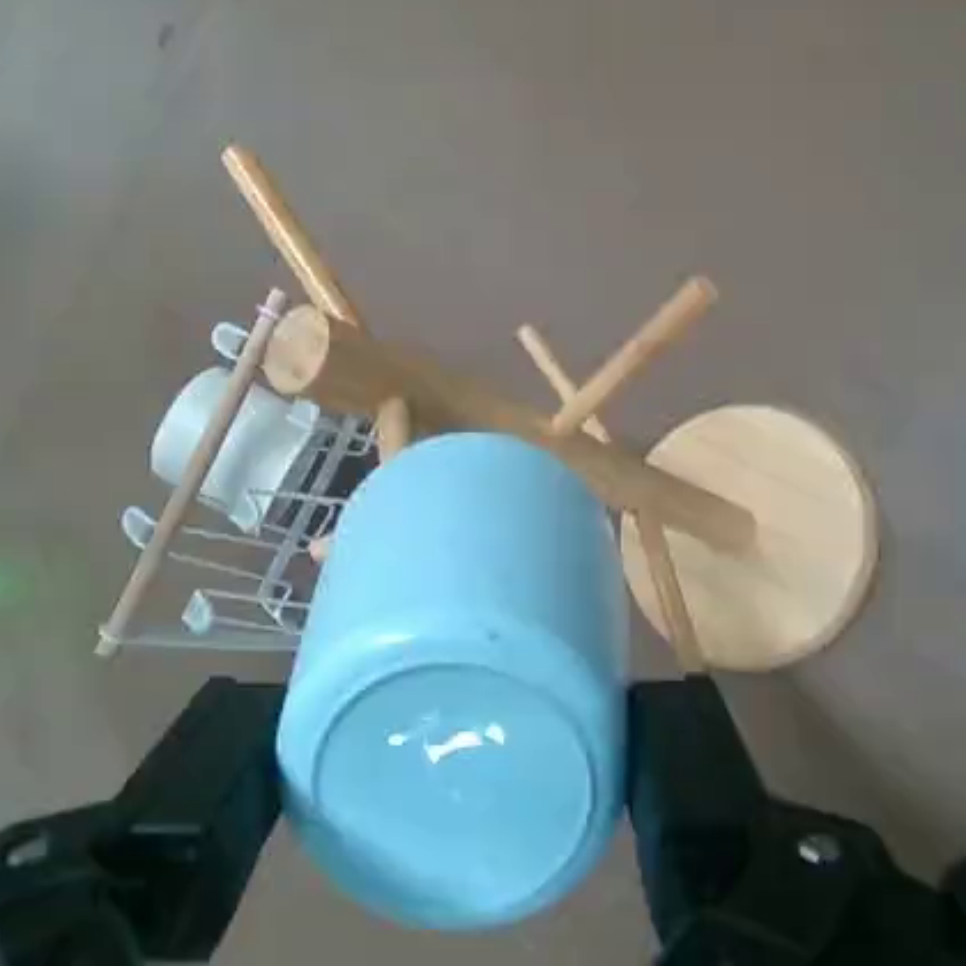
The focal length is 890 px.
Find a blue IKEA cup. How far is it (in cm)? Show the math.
Position in the image: (454, 711)
Edge pixels: (294, 677), (625, 684)
Apparent size = √((625 − 294)² + (684 − 677)²) = 331 px
Real size ≈ 4.6 cm
Distance from the camera = focal length × real size ÷ apparent size = 890 × 4.6 ÷ 331 = 12.4 cm
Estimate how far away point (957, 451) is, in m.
0.46
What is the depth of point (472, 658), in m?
0.12
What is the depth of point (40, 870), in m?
0.09
